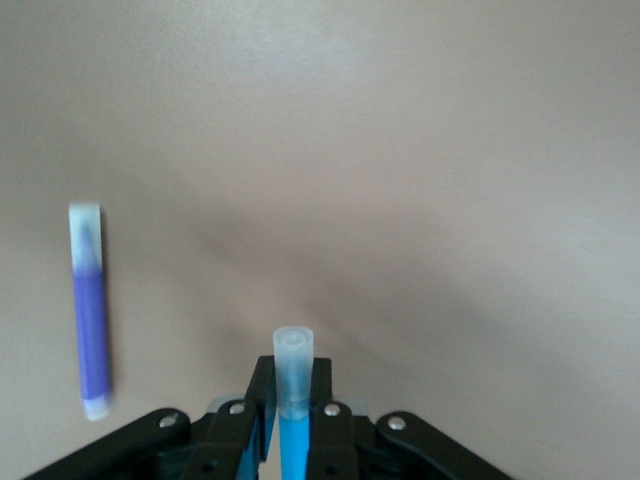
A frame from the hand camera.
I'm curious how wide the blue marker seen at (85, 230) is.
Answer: Something like 1.6 cm.
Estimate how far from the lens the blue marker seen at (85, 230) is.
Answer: The blue marker seen at (85, 230) sits about 21.4 cm away.
